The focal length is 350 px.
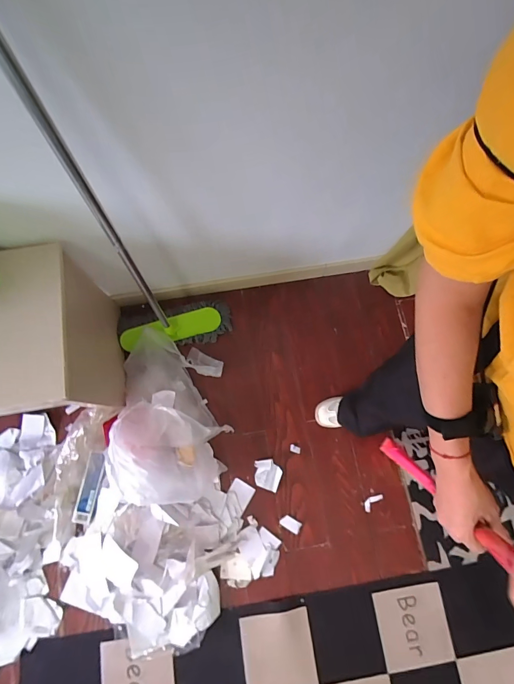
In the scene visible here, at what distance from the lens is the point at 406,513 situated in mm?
1189

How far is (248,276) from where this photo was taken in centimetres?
127.9

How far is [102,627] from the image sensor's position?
1.094 m

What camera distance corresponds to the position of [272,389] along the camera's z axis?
4.181ft

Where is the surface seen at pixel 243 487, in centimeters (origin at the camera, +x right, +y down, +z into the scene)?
(-4.7, 50.1, 119.3)

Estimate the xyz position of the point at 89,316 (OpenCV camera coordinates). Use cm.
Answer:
(-55.0, -8.3, 113.6)

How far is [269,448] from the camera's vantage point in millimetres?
1229

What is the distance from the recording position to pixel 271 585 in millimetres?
1131

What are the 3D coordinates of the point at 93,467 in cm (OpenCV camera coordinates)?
(-53.7, 41.2, 113.6)

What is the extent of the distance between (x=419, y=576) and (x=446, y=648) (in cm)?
20.8

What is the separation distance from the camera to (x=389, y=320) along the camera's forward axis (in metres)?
1.302

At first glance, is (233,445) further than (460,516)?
Yes

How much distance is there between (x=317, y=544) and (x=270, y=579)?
0.188m

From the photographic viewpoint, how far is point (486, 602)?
112.3 centimetres

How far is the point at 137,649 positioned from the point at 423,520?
3.294 ft

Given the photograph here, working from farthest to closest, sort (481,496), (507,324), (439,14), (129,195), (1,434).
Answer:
(1,434)
(129,195)
(439,14)
(481,496)
(507,324)

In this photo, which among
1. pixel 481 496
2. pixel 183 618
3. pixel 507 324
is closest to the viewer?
pixel 507 324

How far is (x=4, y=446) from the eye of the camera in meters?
1.211

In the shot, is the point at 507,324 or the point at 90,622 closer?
the point at 507,324

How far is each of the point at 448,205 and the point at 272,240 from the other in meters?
0.906

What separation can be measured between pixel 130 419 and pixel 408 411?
0.814 metres

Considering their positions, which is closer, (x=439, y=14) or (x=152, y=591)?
(x=439, y=14)

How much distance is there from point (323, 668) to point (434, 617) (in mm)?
389
